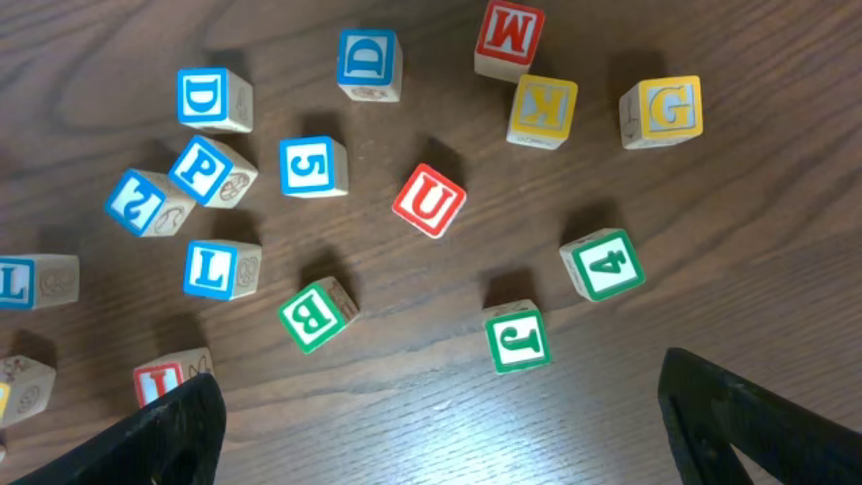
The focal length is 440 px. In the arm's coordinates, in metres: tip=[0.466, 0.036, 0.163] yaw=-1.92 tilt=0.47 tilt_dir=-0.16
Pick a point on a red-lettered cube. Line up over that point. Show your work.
Red-lettered cube: at (428, 202)
Where the gripper would land: (455, 306)
Error right in the image ~ -0.013 m
Error up in the image ~ 0.059 m
Image right, in the arm's axes = (cos(yaw), sin(yaw)) = (cos(-1.92), sin(-1.92)) = (-0.342, -0.940)
Image up, in the arm's axes = (-sin(yaw), cos(yaw)) = (0.940, -0.342)
Move = error right * image right + error up * image up = -0.013 * (-0.342, -0.940) + 0.059 * (0.940, -0.342) = (0.060, -0.008) m
New position = tip + move = (0.466, 0.036) + (0.060, -0.008) = (0.526, 0.028) m
Distance to move = sqrt(0.060**2 + (-0.008)**2) = 0.061 m
Lined up already (within 0.02 m)? 0.061 >= 0.02, so no
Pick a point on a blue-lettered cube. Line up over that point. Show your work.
Blue-lettered cube: at (213, 93)
Where the gripper would land: (455, 306)
Error right in the image ~ -0.135 m
Error up in the image ~ 0.121 m
Image right, in the arm's axes = (cos(yaw), sin(yaw)) = (cos(-1.92), sin(-1.92)) = (-0.342, -0.940)
Image up, in the arm's axes = (-sin(yaw), cos(yaw)) = (0.940, -0.342)
Move = error right * image right + error up * image up = -0.135 * (-0.342, -0.940) + 0.121 * (0.940, -0.342) = (0.160, 0.086) m
New position = tip + move = (0.466, 0.036) + (0.160, 0.086) = (0.626, 0.122) m
Distance to move = sqrt(0.160**2 + 0.086**2) = 0.182 m
Lined up already (within 0.02 m)? 0.182 >= 0.02, so no
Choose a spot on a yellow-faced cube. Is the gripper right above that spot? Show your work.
Yellow-faced cube: at (543, 107)
Where the gripper would land: (455, 306)
Error right in the image ~ 0.047 m
Error up in the image ~ 0.108 m
Image right, in the arm's axes = (cos(yaw), sin(yaw)) = (cos(-1.92), sin(-1.92)) = (-0.342, -0.940)
Image up, in the arm's axes = (-sin(yaw), cos(yaw)) = (0.940, -0.342)
Move = error right * image right + error up * image up = 0.047 * (-0.342, -0.940) + 0.108 * (0.940, -0.342) = (0.085, -0.081) m
New position = tip + move = (0.466, 0.036) + (0.085, -0.081) = (0.551, -0.045) m
Distance to move = sqrt(0.085**2 + (-0.081)**2) = 0.117 m
Lined up (within 0.02 m)? 0.117 >= 0.02, so no
